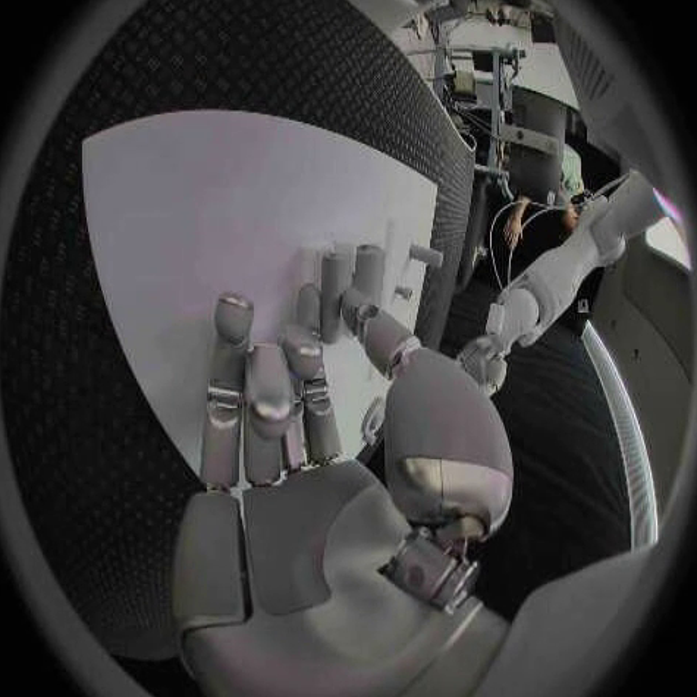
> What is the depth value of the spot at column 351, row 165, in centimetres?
12.6 cm
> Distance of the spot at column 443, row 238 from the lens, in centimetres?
37.4 cm
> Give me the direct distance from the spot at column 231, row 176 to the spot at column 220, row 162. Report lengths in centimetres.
0.8 cm
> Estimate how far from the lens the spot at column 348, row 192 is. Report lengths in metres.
0.134 m
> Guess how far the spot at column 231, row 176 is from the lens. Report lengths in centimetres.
7.2 cm
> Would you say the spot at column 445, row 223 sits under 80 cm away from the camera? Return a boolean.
True
